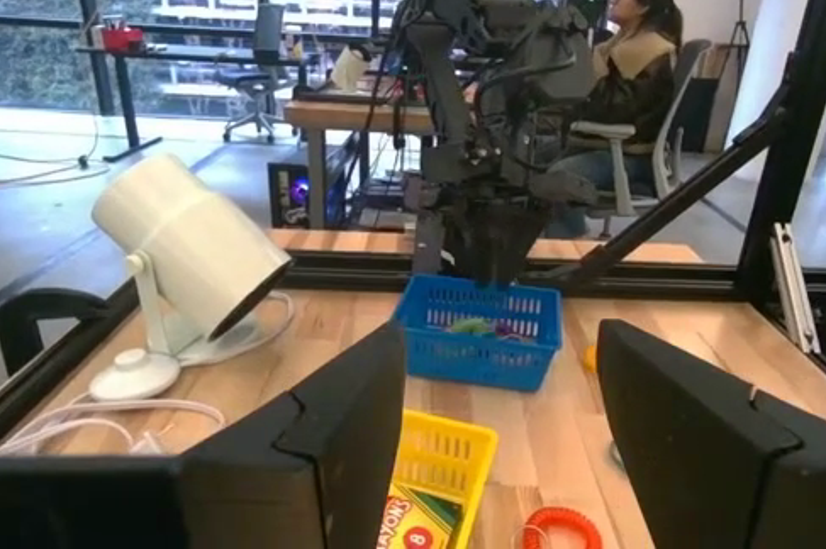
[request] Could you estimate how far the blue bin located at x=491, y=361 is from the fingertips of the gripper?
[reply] 0.386 metres
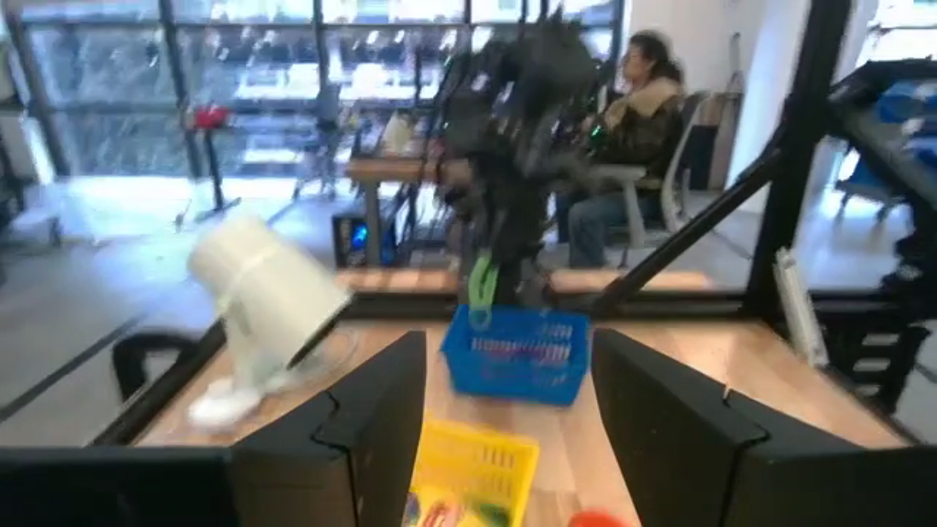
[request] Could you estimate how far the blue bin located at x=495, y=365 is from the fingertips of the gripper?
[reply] 0.375 metres
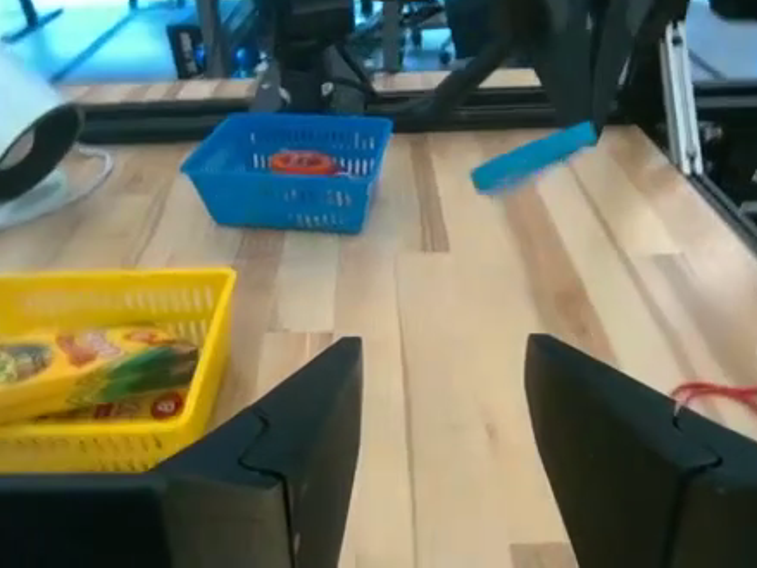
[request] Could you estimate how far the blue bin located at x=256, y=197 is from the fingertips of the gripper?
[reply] 0.359 metres
